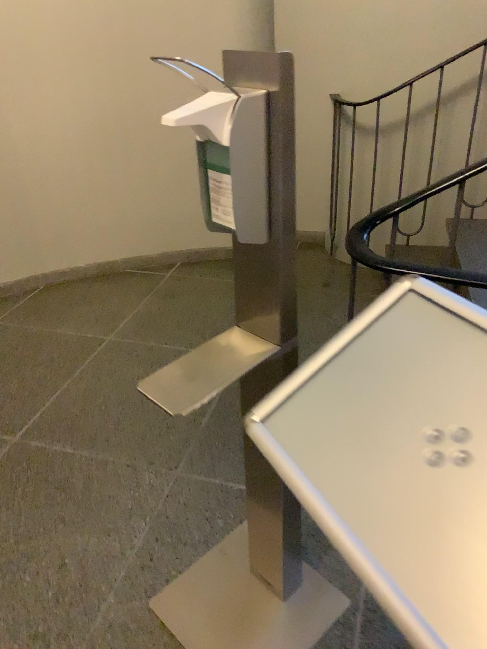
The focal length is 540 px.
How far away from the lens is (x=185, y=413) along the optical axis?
924mm

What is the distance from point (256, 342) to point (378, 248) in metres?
2.36

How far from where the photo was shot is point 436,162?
3.09 m

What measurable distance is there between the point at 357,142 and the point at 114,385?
2003 mm

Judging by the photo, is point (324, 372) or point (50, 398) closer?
point (324, 372)

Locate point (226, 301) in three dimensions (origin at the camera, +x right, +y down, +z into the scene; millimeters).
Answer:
(-91, -87, 2955)

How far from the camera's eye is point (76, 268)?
10.7 ft

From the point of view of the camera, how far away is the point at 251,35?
116 inches

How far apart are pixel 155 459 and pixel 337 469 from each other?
1428 mm

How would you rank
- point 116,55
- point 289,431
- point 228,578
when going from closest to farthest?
point 289,431 → point 228,578 → point 116,55

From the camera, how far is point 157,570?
157cm

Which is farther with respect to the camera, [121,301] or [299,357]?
[121,301]

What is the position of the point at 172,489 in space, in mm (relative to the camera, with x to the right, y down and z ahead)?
(-237, 582, 1822)

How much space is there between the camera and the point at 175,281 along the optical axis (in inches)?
125

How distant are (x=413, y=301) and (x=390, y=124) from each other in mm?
2644

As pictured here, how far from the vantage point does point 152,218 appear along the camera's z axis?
3254 millimetres

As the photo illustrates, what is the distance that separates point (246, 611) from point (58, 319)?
187cm

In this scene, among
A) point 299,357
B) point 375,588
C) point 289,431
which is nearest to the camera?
point 375,588

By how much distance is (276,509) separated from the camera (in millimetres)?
1371

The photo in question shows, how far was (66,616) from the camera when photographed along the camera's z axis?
146 centimetres

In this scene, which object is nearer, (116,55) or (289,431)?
(289,431)

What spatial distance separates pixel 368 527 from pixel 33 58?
2.83 meters

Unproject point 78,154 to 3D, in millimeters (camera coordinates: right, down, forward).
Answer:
(-897, -892, 2947)
